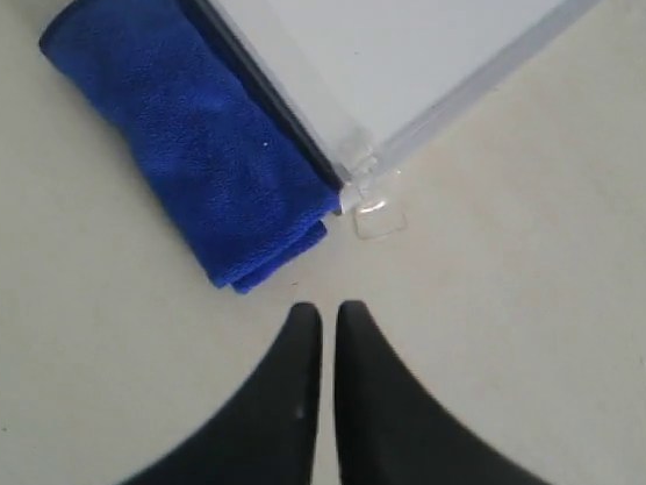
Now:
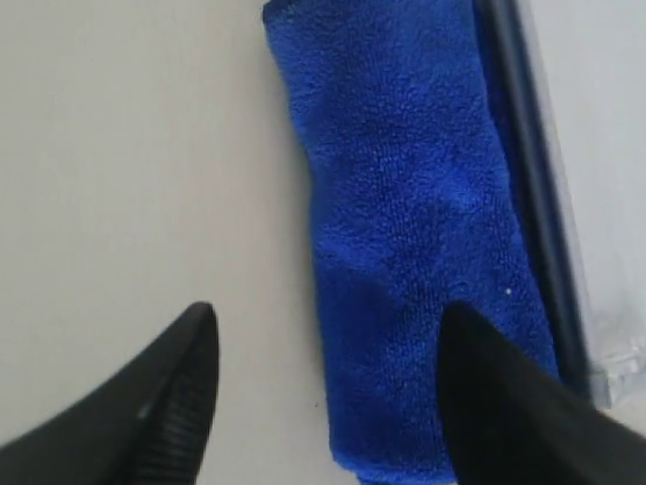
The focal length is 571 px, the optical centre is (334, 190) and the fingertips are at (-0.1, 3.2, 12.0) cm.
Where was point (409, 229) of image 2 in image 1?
[185, 131]
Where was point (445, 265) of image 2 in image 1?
[216, 142]
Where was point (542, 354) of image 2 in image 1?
[300, 169]
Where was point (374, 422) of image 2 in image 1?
[222, 246]
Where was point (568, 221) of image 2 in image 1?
[282, 92]
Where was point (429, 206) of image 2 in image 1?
[192, 115]
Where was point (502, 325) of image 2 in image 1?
[269, 163]
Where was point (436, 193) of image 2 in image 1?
[194, 106]
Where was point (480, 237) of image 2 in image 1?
[233, 121]
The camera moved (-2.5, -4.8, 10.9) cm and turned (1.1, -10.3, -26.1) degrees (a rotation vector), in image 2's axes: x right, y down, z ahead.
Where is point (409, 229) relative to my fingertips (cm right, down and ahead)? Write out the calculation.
Same point in image 1: (185, 131)
Lens distortion: small
Corrected for the turn = (185, 131) rotated by (-1.1, 10.3, 26.1) degrees = (325, 108)
Parallax in y = 108 - 229 = -121 px
Pixels from centre = 108 - 190 = -82 px
Depth = (focal length * move down - pixels from centre * move ahead) / parallax = (571 * (-4.8) - (-82) * 10.9) / (-121) = (-2740.8 - (-893.8)) / (-121) = -1847 / (-121) = 15.3 cm
Right of the camera = (x - centre x) * depth / focal length = (409 - 334) * 15.3 / 571 = 2.0 cm
Down from the camera = (y - centre y) * depth / focal length = (229 - 190) * 15.3 / 571 = 1.0 cm
From the fingertips = (right, down, depth) - fingertips = (2.0, 1.0, 15.3) - (-0.1, 3.2, 12.0) = (2.1, -2.2, 3.3) cm
Between the fingers? no
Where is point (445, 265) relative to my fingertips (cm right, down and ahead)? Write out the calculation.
Same point in image 1: (216, 142)
Lens distortion: small
Corrected for the turn = (216, 142) rotated by (-1.1, 10.3, 26.1) degrees = (347, 130)
Parallax in y = 130 - 265 = -135 px
Pixels from centre = 130 - 190 = -60 px
Depth = (focal length * move down - pixels from centre * move ahead) / parallax = (571 * (-4.8) - (-60) * 10.9) / (-135) = (-2740.8 - (-654)) / (-135) = -2086.8 / (-135) = 15.5 cm
Right of the camera = (x - centre x) * depth / focal length = (445 - 334) * 15.5 / 571 = 3.0 cm
Down from the camera = (y - centre y) * depth / focal length = (265 - 190) * 15.5 / 571 = 2.0 cm
From the fingertips = (right, down, depth) - fingertips = (3.0, 2.0, 15.5) - (-0.1, 3.2, 12.0) = (3.1, -1.2, 3.5) cm
Between the fingers? no
